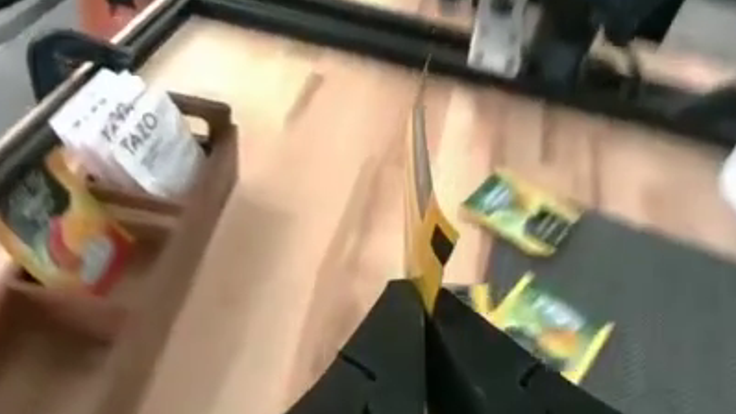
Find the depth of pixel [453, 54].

About 0.592 metres

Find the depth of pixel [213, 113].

About 0.402 metres

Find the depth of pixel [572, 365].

About 0.366 metres

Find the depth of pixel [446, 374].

About 0.082 metres

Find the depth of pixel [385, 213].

About 0.444 metres

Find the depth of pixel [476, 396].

About 0.070 metres

